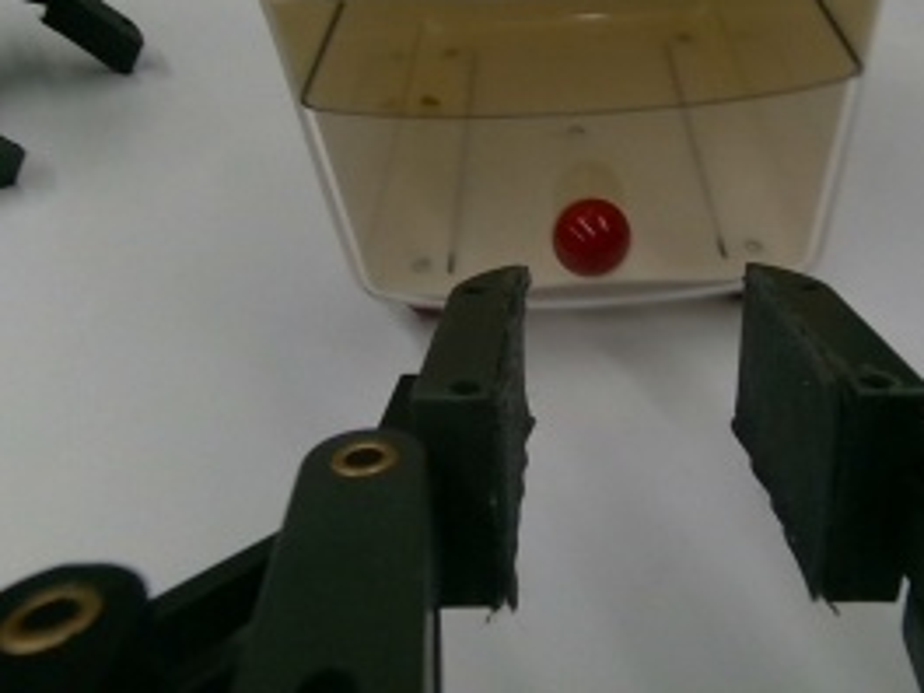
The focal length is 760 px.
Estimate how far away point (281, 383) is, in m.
0.214
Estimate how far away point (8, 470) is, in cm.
19.6
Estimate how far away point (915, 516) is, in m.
0.076
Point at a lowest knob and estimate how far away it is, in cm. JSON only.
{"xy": [589, 236], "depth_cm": 16.8}
